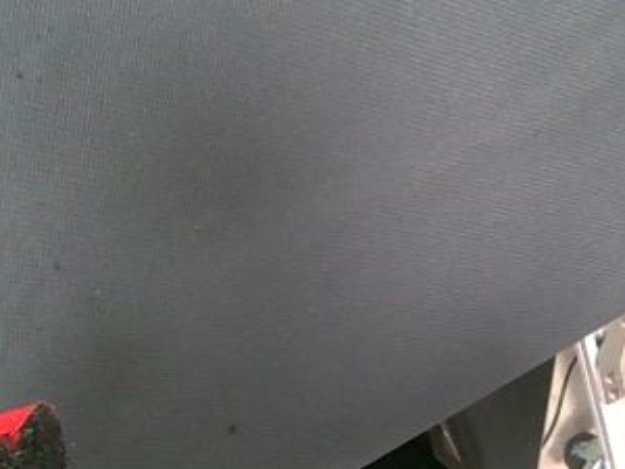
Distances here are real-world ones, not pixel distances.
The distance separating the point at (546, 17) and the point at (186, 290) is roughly 0.103 metres.
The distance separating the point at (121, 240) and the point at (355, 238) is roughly 0.051 metres.
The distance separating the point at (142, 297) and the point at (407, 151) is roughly 0.066 metres.
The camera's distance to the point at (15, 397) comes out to 0.167 metres.
